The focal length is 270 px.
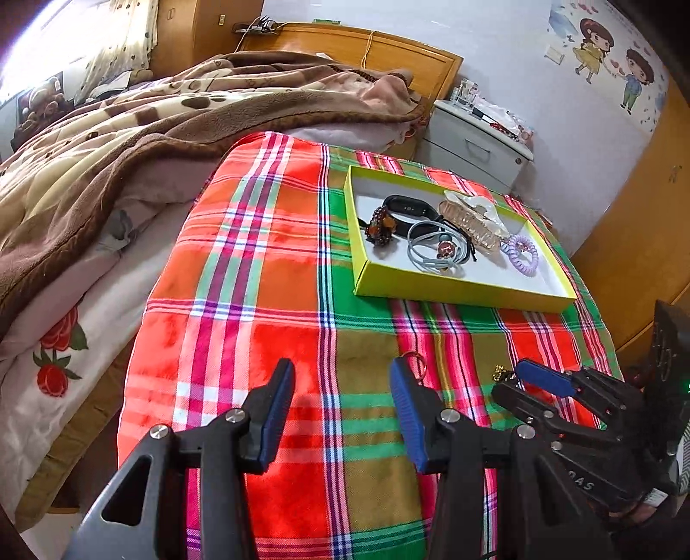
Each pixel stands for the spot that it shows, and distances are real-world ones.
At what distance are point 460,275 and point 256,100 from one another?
0.47m

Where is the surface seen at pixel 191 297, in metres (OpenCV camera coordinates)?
(-0.100, 0.001, 0.157)

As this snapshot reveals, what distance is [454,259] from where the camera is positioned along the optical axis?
0.716 feet

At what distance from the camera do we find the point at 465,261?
24.9cm

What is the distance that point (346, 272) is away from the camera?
20.4 centimetres

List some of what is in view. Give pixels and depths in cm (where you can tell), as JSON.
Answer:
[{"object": "brown blanket", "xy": [130, 121]}, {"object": "plaid cloth", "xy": [268, 267], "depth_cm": 18.8}, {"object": "wooden wardrobe", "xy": [638, 207]}, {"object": "white nightstand", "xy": [475, 142], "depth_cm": 73.4}, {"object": "gold ring", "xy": [415, 361]}, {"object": "yellow-green tray", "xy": [453, 295], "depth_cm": 19.9}]

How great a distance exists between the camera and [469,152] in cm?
76.8

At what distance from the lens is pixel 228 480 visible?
0.166 feet

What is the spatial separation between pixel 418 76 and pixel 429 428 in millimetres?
1414

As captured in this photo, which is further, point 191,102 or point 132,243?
point 191,102

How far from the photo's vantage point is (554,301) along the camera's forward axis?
21.9 cm

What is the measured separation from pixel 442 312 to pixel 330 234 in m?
0.12

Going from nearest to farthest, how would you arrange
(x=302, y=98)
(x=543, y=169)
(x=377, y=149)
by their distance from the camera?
(x=302, y=98), (x=377, y=149), (x=543, y=169)

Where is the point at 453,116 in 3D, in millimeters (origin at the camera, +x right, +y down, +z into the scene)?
(390, -626, 707)

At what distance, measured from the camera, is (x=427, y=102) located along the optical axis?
2.473 feet

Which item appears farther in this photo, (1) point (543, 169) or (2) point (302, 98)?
(1) point (543, 169)

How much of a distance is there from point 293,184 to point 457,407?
9.98 inches

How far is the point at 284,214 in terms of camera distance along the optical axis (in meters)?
0.23
